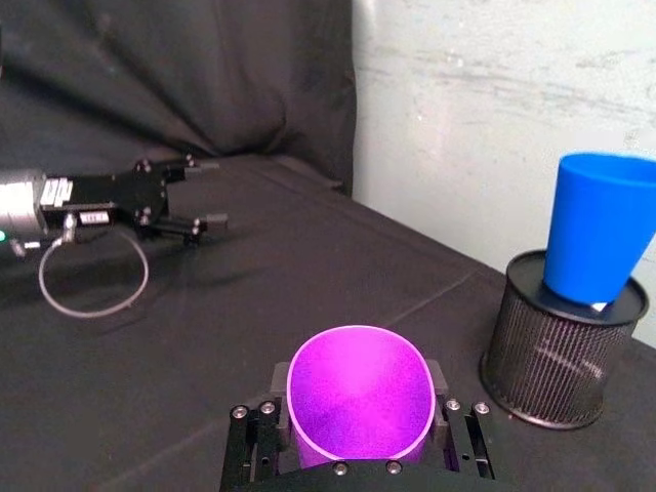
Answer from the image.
Of point column 281, row 265 and point column 392, row 38, the more remote from the camera is point column 392, row 38.
The distance from the camera to point column 322, row 155 is 84.8 cm.
The estimated depth of point column 312, row 428 from the camera is 16.7 cm.
The real-world distance between point column 312, row 428 and point column 161, row 260 is approximately 37.0 cm.
From the viewpoint of this photo, point column 447, row 128 is 78.3 cm away.
